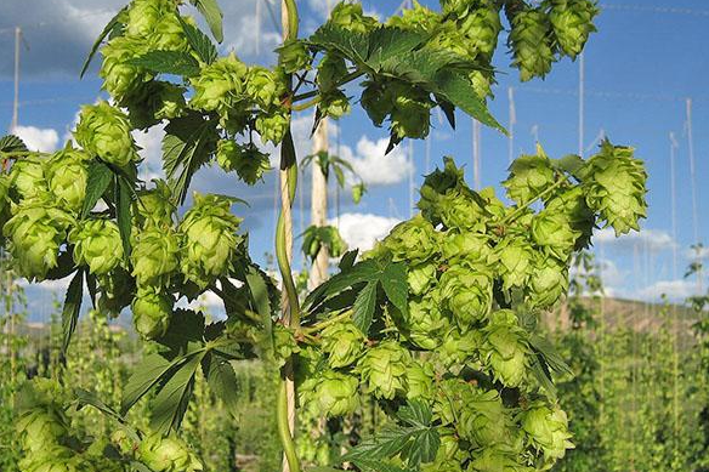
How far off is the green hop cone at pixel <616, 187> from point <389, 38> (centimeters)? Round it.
15 centimeters

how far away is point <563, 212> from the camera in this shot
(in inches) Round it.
25 inches

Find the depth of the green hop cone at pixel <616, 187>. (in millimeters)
599 millimeters

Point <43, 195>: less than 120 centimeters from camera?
Yep

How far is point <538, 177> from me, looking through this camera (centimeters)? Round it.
66 centimeters

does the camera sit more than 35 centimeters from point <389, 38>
Yep

